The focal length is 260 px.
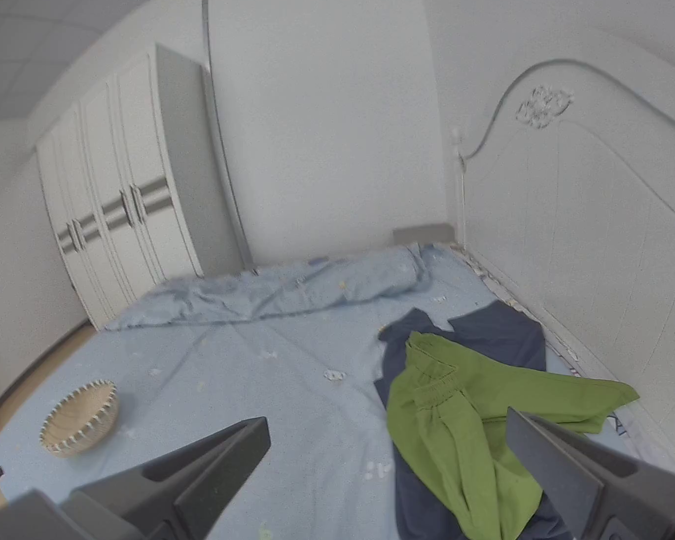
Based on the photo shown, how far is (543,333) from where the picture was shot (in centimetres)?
47.2

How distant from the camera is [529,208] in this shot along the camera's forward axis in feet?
1.84

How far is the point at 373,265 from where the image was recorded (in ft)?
3.16

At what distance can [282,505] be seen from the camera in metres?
0.29

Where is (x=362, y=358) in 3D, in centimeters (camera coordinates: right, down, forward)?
(5.7, 21.4, 59.2)

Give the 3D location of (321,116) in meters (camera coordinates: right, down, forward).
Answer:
(-0.133, -1.046, 1.625)

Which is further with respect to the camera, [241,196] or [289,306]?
[241,196]

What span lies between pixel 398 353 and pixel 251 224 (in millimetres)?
1691

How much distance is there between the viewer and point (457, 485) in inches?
8.55

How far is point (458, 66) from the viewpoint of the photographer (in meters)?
0.93

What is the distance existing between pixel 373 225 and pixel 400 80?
3.382 ft

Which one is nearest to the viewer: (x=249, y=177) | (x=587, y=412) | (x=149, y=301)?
(x=587, y=412)

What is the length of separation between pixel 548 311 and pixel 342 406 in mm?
563

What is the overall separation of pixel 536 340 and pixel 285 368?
2.027 ft

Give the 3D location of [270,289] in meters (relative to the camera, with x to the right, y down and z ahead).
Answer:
(-0.260, 0.073, 0.994)

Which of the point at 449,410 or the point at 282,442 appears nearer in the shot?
the point at 449,410

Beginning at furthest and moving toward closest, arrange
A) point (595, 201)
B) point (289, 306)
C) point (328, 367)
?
point (289, 306) → point (328, 367) → point (595, 201)

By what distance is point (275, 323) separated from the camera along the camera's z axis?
0.85 metres

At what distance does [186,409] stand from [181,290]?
2.664 ft

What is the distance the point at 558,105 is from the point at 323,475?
0.83 metres

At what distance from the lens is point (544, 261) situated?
0.52m

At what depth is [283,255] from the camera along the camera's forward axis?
200.6cm
